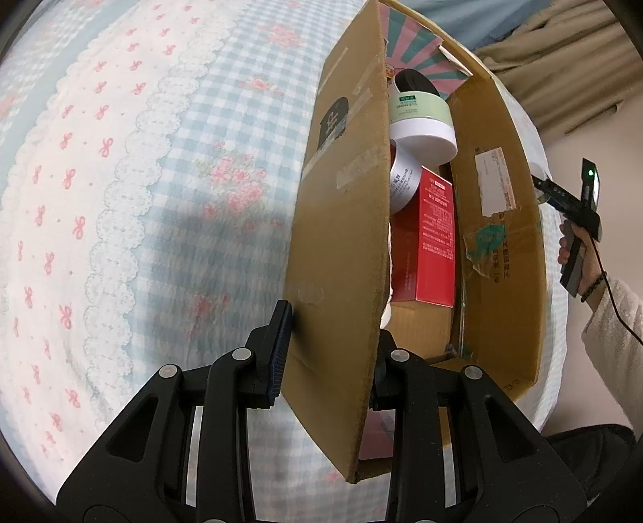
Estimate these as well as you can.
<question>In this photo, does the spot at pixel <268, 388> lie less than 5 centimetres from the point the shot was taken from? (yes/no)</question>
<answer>no</answer>
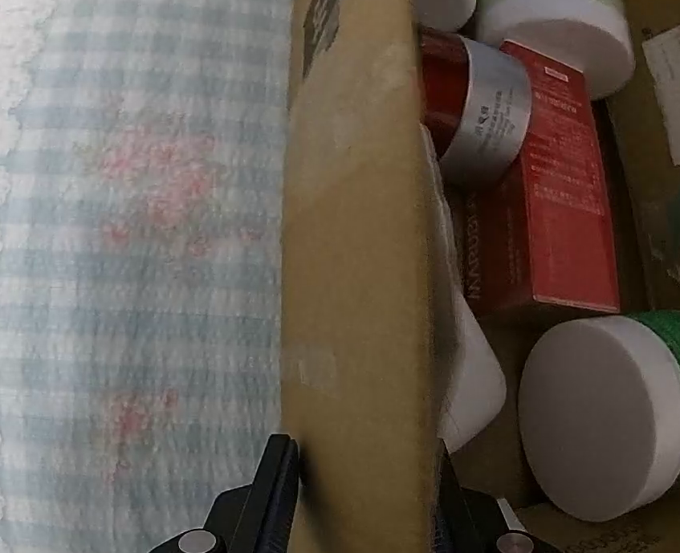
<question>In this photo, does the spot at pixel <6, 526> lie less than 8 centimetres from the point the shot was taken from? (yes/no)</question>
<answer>no</answer>
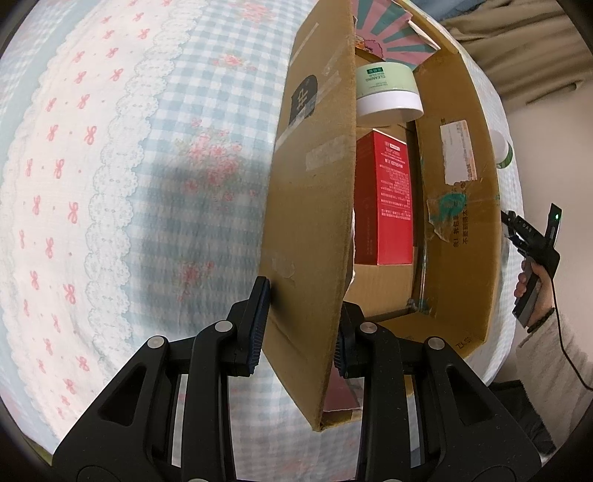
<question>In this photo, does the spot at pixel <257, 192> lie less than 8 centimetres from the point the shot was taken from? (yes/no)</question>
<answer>no</answer>
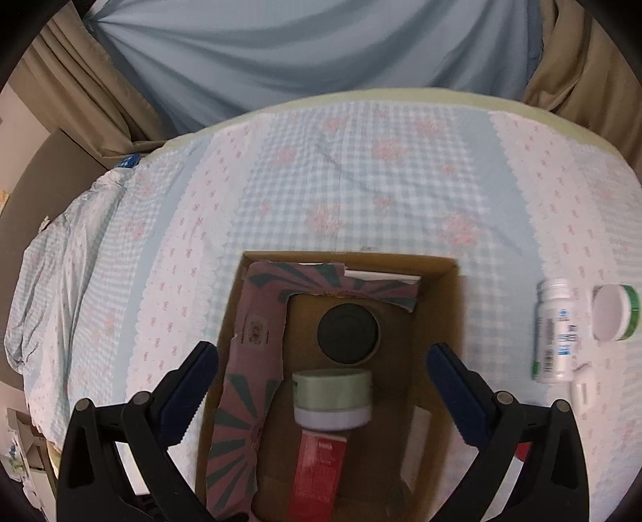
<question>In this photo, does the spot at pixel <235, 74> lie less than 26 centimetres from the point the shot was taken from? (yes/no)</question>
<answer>no</answer>
